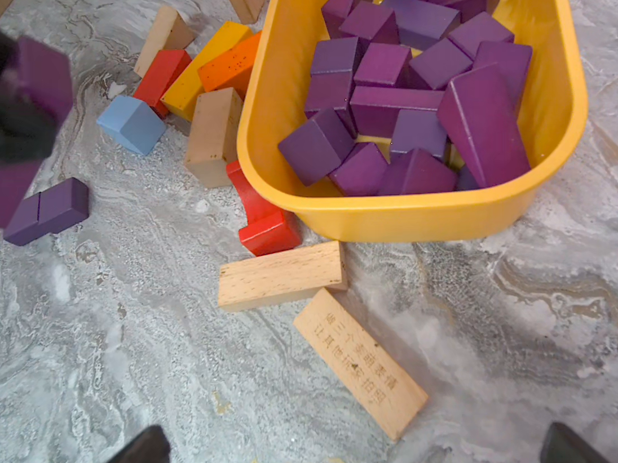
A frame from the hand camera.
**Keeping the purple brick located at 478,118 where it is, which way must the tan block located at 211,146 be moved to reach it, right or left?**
right

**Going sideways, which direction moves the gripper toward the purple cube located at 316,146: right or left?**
left

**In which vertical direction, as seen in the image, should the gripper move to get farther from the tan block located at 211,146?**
down

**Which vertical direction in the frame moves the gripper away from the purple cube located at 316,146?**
down

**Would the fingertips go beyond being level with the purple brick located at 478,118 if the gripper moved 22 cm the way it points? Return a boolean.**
true

